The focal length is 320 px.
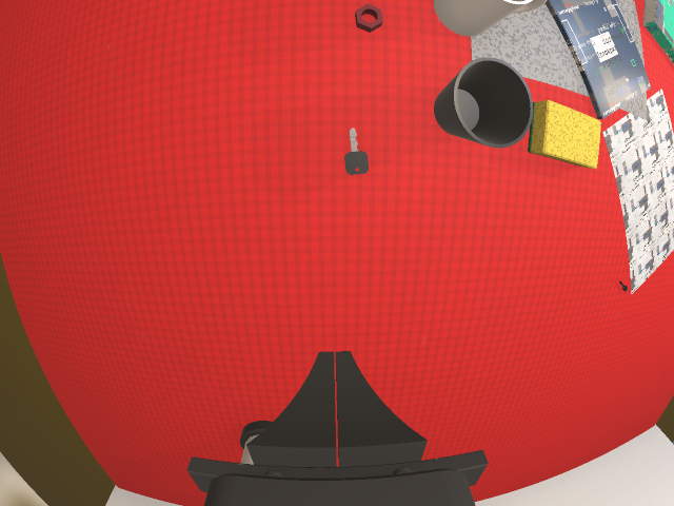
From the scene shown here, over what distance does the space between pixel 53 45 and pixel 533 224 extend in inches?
26.93

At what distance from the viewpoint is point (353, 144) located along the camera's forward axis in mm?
306

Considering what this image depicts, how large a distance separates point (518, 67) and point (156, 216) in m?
0.453

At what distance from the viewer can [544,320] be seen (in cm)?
38.6

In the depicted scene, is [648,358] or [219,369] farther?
[648,358]

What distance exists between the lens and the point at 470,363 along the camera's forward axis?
0.401 metres

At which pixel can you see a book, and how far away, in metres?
(601,52), 0.255 metres

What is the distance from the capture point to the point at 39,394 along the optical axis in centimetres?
125.0

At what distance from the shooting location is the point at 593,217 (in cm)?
33.9

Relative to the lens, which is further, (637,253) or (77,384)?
(77,384)

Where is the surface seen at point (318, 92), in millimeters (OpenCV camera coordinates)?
(-19, -161, 290)

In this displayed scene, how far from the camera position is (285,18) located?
10.32 inches

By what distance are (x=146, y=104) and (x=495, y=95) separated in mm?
368

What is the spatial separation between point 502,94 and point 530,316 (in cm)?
29.8

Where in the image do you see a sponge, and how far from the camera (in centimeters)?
(565, 134), 27.3 centimeters

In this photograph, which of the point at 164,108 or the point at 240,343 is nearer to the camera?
the point at 164,108

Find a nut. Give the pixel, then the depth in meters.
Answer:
(372, 12), 0.256 meters

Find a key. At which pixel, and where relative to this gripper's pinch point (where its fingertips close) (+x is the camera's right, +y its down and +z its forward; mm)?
(355, 157), offset (20, -140, 178)

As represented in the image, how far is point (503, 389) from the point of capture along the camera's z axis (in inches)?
16.70

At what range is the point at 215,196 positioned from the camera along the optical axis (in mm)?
320

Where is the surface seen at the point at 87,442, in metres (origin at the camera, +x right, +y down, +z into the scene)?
(-0.565, 0.429, 0.468)

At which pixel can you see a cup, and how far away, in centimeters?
(486, 103), 27.8 centimeters
